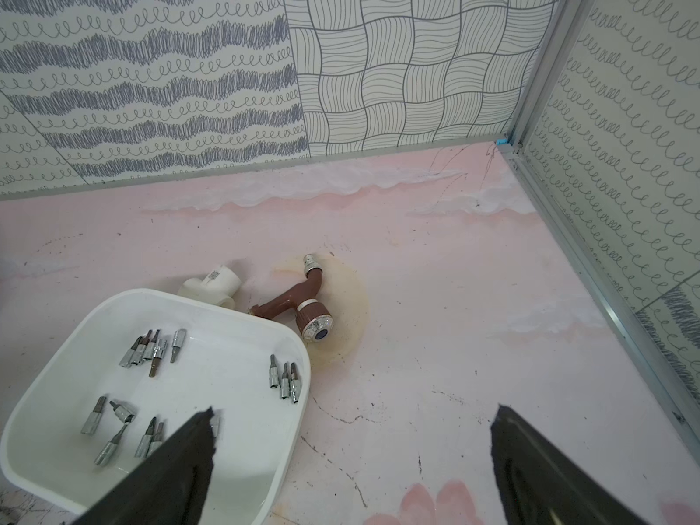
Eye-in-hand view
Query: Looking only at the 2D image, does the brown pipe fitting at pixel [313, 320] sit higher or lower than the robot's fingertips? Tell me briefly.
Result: In the 2D image, the brown pipe fitting at pixel [313, 320] appears higher than the robot's fingertips.
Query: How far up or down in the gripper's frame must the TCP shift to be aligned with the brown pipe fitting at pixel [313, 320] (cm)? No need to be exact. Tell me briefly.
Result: You'd move 11cm down.
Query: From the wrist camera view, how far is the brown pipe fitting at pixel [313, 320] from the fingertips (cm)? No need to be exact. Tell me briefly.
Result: I'd put it at 23cm.
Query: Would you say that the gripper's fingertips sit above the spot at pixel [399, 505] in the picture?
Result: Yes.
